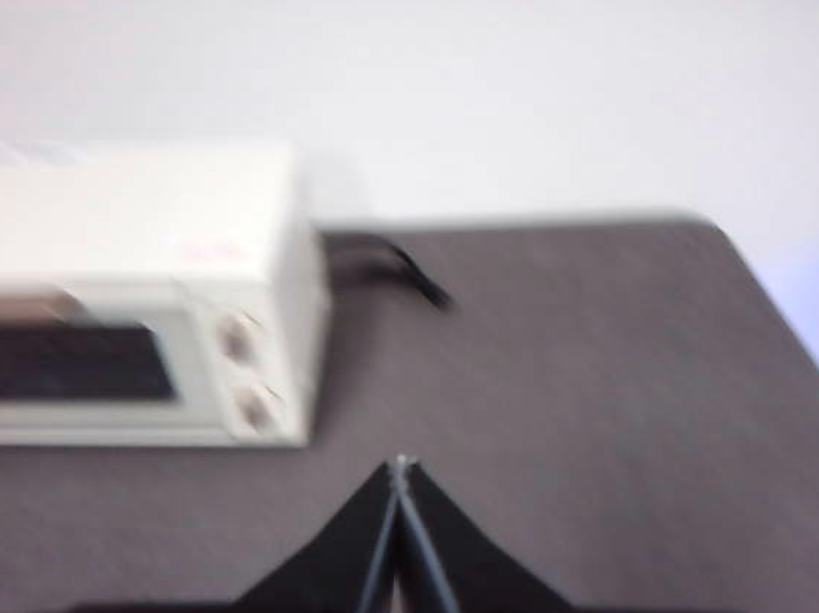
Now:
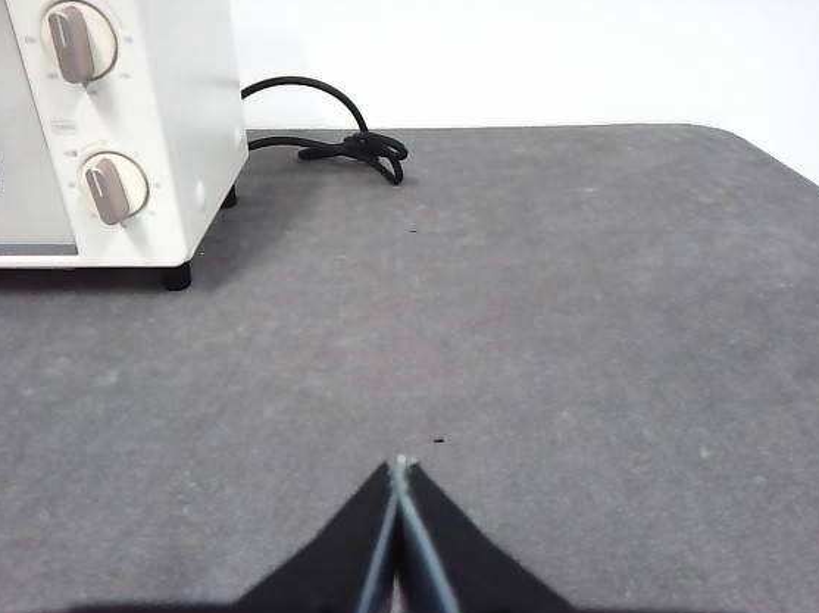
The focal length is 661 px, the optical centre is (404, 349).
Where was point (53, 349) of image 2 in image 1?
[222, 508]
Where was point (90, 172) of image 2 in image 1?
[246, 407]
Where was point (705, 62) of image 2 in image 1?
[700, 174]
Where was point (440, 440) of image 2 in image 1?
hidden
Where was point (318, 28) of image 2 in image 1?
[373, 159]
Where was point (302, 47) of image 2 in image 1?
[359, 173]
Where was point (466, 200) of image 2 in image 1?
[495, 332]
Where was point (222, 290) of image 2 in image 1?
[323, 445]
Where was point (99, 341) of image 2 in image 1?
[250, 501]
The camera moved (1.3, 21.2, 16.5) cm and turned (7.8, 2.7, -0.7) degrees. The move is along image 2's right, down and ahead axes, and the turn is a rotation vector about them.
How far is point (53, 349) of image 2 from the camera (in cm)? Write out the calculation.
Match in image 1: (222, 508)
Lens distortion: small
With the camera's turn undone = (222, 508) rotated by (-7.8, -2.7, 0.7) degrees = (177, 608)
Parallax in y = 608 - 349 = 259 px
Pixels from centre = 608 - 349 = 259 px
Depth = (focal length · move down - pixels from centre · move ahead) / parallax = (661 · 21.2 - 259 · 16.5) / 259 = (14013.2 - 4273.5) / 259 = 9739.7 / 259 = 37.6 cm
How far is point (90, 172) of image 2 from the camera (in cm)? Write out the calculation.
Match in image 1: (246, 407)
Lens distortion: small
With the camera's turn undone = (246, 407) rotated by (-7.8, -2.7, 0.7) degrees = (208, 498)
Parallax in y = 498 - 172 = 326 px
Pixels from centre = 498 - 349 = 149 px
Depth = (focal length · move down - pixels from centre · move ahead) / parallax = (661 · 21.2 - 149 · 16.5) / 326 = (14013.2 - 2458.5) / 326 = 11554.7 / 326 = 35.4 cm
